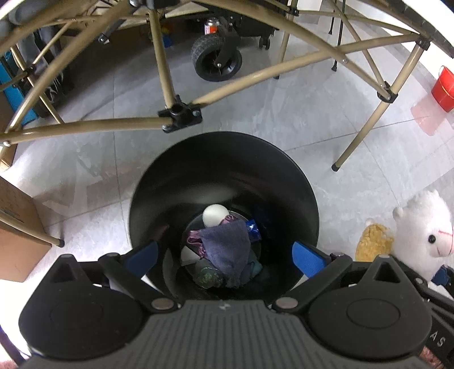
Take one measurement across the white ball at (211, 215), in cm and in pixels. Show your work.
Physical size: about 5.9 cm
Edge pixels: (204, 224), (222, 205)
Apparent size = sqrt((222 - 204)^2 + (224 - 205)^2) = 26 px
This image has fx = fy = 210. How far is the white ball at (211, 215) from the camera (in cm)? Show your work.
Depth = focal length * physical size / apparent size = 210 * 5.9 / 26 = 47.7 cm
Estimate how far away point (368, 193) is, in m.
0.55
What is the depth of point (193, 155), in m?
0.29
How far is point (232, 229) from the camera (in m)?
0.40
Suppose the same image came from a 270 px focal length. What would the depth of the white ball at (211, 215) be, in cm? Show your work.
Depth = focal length * physical size / apparent size = 270 * 5.9 / 26 = 61.3 cm
